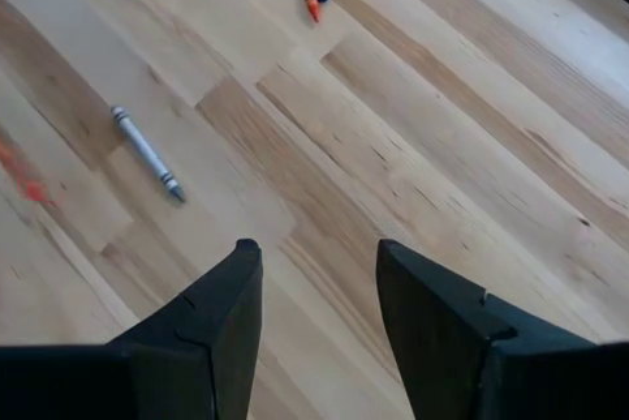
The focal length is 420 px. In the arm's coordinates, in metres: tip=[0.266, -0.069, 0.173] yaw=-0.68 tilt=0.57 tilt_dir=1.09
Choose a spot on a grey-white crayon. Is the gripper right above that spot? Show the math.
Grey-white crayon: at (119, 114)
Where the gripper would land: (335, 264)
Gap right in the picture ≈ -0.162 m
Gap up in the picture ≈ 0.112 m
Picture right, in the arm's axes = (cos(yaw), sin(yaw)) = (cos(-0.68), sin(-0.68)) = (0.778, -0.629)
Picture up, in the arm's axes = (-sin(yaw), cos(yaw)) = (0.629, 0.778)
Move = gap right × picture right + gap up × picture up = -0.162 × (0.778, -0.629) + 0.112 × (0.629, 0.778) = (-0.056, 0.189) m
New position = tip + move = (0.266, -0.069) + (-0.056, 0.189) = (0.210, 0.120) m
Distance to move = √((-0.056)² + 0.189²) = 0.197 m
Lined up (within 0.02 m)? 0.197 ≥ 0.02, so no
